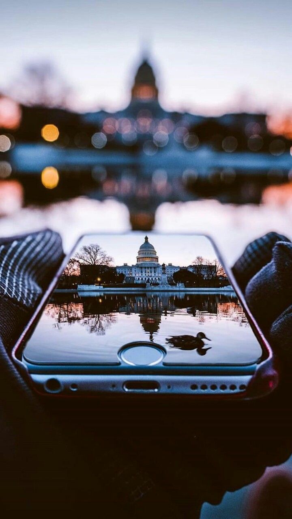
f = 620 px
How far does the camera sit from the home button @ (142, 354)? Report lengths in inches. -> 6.4 in
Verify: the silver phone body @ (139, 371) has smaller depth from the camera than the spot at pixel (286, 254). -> Yes
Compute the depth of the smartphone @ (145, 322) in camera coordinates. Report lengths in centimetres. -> 17.7 cm
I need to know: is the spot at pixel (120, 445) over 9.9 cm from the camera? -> Yes
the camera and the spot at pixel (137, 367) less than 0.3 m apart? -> Yes
